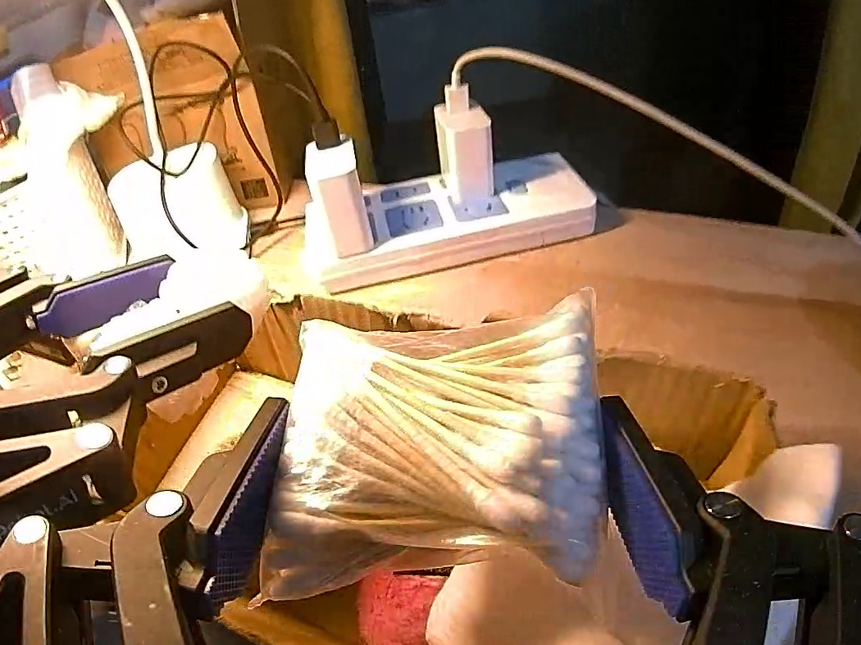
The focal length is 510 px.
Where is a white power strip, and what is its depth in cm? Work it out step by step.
Position in the image: (542, 204)
Endpoints: (304, 250), (589, 187)
Span in the image = √((589 − 304)² + (250 − 187)²) = 292 px
Physical span ≈ 19.3 cm
Distance = focal length × physical span / span in the image = 510 × 19.3 / 292 = 33.7 cm
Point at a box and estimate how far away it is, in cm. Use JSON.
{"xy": [187, 74], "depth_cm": 30.9}
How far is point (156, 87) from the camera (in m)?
0.307
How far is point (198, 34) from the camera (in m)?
0.281
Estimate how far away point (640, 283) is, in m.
0.293
